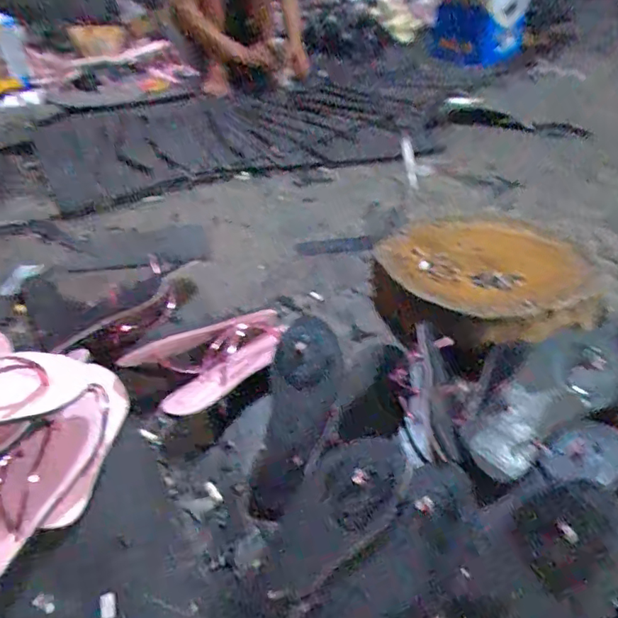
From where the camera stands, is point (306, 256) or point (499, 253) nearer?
point (499, 253)

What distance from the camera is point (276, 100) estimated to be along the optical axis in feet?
4.567

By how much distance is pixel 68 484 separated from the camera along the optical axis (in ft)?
1.946

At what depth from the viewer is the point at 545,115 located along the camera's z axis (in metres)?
1.520

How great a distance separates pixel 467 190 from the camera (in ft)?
3.911

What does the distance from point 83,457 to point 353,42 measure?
188.8 cm

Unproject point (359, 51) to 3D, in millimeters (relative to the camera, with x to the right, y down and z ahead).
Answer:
(203, -1032, 2047)

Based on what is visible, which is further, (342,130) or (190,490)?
(342,130)

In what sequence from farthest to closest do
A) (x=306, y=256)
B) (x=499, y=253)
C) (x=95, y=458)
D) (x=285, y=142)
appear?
(x=285, y=142), (x=306, y=256), (x=499, y=253), (x=95, y=458)

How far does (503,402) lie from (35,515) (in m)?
0.551

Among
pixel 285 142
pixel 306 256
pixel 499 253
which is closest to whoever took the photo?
pixel 499 253

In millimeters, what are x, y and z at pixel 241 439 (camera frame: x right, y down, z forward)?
(-90, 173, 678)

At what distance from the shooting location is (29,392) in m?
0.575

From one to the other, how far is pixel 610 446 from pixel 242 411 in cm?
44.4

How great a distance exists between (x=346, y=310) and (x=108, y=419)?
0.432m

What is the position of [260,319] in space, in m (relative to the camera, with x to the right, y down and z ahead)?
(-0.077, 0.017, 0.811)

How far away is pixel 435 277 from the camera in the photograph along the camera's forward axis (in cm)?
79.6

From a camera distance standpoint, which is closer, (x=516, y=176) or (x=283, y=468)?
(x=283, y=468)

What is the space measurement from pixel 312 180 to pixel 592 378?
86.5cm

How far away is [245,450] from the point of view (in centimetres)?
66.9

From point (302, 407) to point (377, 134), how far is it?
108.2 centimetres

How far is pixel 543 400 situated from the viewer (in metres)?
0.615

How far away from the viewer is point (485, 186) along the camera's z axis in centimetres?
119.6
